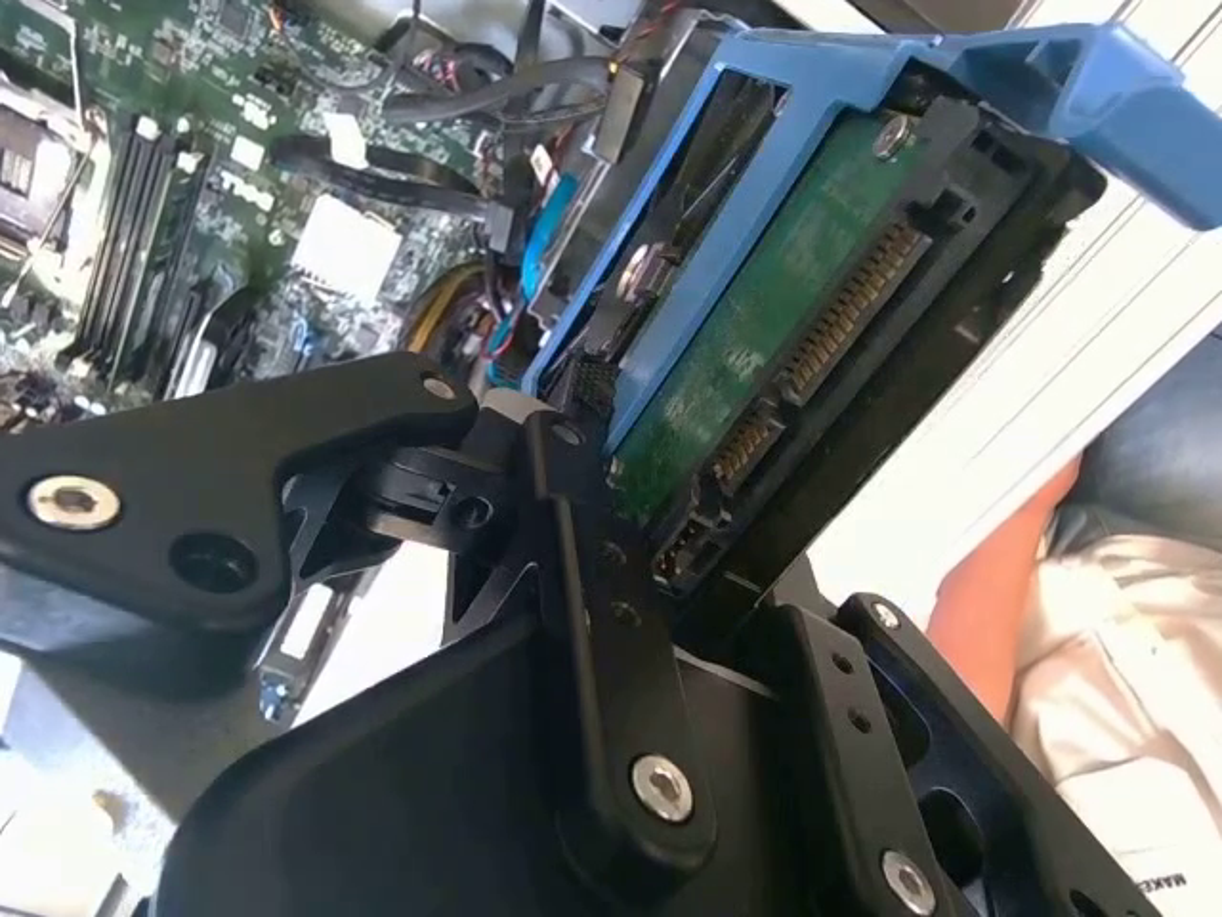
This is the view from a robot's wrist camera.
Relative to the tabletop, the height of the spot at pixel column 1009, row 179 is 30.7 centimeters.
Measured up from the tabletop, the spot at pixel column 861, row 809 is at 34.8 centimeters.
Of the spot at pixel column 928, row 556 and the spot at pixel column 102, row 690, the spot at pixel column 928, row 556 is lower.
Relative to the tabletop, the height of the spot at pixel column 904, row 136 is 29.5 centimeters.
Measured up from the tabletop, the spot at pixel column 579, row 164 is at 6.9 centimeters.
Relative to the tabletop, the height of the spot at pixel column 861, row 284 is 30.3 centimeters.
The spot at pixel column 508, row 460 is 29.5 centimeters above the tabletop.
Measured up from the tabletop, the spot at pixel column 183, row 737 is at 34.7 centimeters.
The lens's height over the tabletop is 38.9 centimeters.
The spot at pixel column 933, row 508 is 0.0 centimeters above the tabletop.
